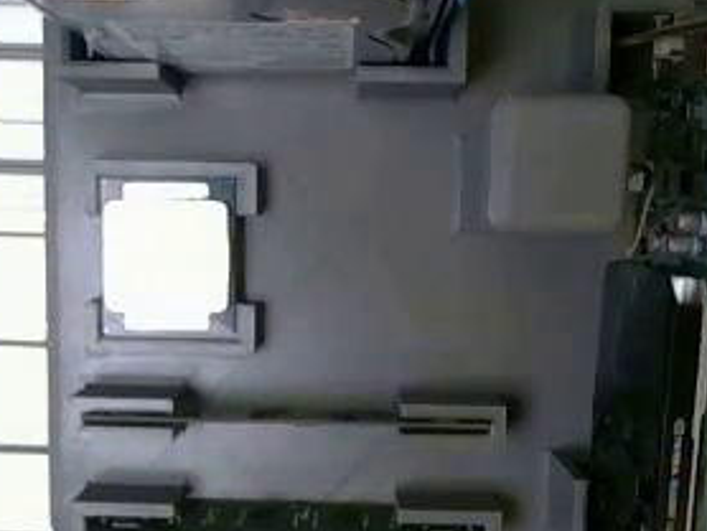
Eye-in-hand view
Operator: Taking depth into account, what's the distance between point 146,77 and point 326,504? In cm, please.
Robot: 15.6 cm.
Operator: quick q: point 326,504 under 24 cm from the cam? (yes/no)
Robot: No.
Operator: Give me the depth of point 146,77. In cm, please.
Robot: 30.9 cm.
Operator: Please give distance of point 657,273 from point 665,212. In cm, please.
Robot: 2.4 cm.
